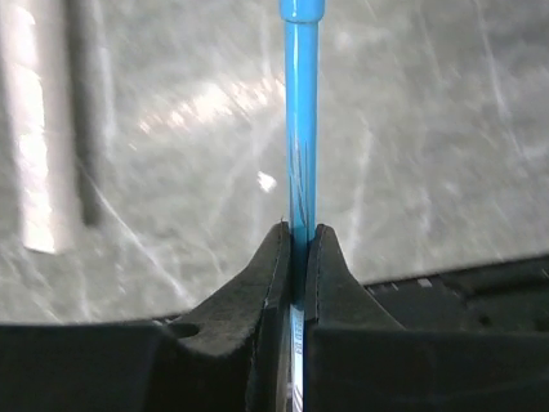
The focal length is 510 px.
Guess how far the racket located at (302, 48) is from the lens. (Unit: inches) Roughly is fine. 4 inches
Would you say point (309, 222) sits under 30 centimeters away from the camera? yep
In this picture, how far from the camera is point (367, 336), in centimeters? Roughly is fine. 3 centimeters
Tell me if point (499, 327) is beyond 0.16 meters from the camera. yep
